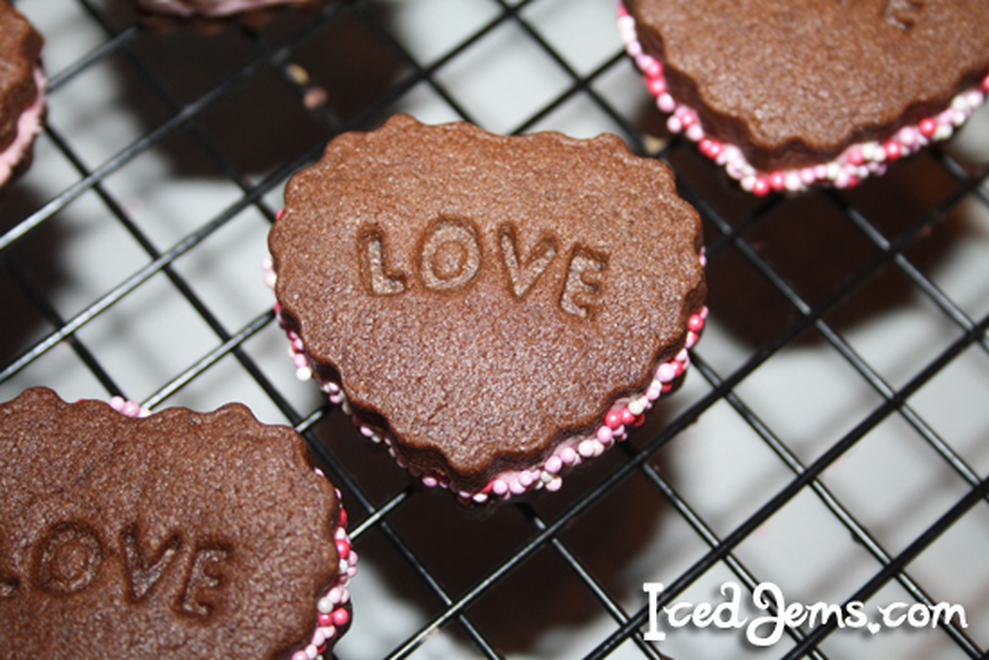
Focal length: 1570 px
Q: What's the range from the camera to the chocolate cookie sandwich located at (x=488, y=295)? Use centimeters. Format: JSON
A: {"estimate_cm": 21.4}
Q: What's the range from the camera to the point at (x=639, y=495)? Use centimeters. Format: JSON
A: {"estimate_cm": 24.4}
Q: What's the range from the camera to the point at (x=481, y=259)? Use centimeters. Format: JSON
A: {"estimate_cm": 21.7}
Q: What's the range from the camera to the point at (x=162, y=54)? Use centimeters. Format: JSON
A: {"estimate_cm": 26.3}
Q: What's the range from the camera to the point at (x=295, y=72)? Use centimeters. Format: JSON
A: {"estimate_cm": 26.0}
